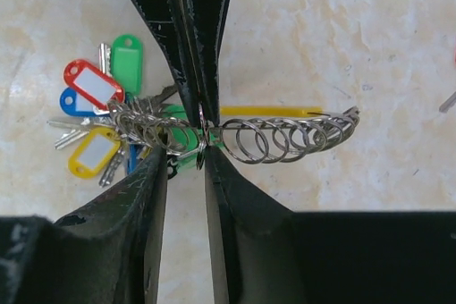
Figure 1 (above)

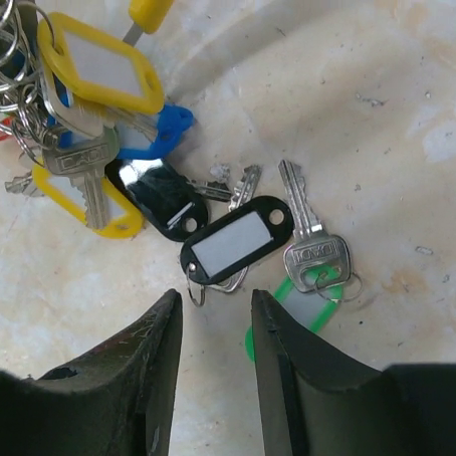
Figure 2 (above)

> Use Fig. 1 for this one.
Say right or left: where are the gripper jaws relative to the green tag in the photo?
right
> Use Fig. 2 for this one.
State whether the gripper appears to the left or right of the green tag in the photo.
left
